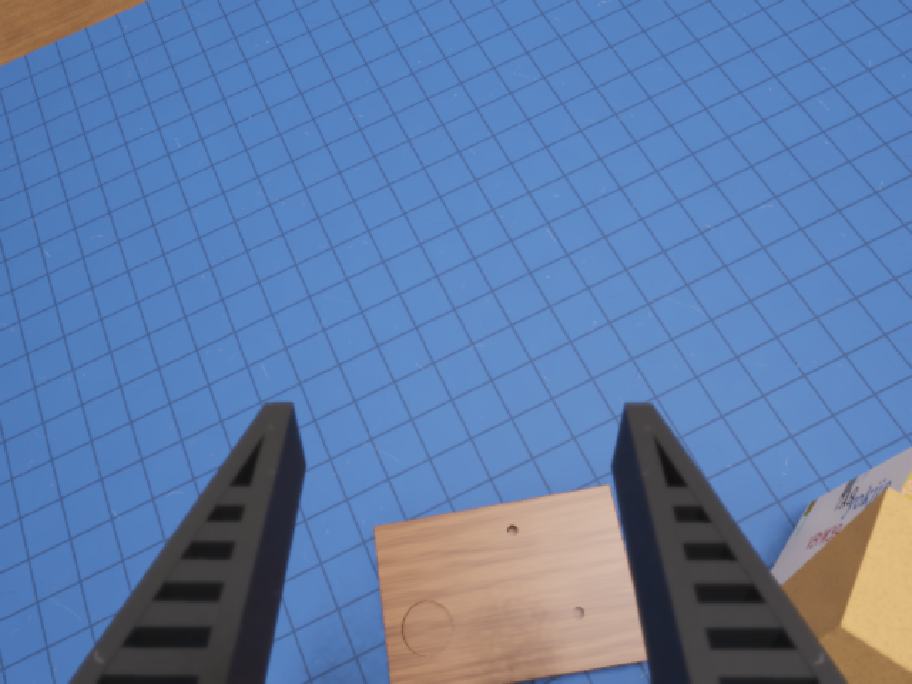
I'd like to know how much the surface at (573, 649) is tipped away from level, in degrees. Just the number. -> 0
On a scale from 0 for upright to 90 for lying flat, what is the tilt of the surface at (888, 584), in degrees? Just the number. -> 65
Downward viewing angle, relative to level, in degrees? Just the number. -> 67
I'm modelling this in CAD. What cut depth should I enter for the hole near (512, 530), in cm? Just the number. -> 0.8
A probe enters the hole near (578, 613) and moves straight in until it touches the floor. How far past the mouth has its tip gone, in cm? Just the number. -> 0.5
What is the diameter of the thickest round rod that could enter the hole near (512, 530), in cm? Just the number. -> 0.5
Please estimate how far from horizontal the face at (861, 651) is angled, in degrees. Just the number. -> 65
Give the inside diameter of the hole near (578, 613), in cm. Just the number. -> 0.5
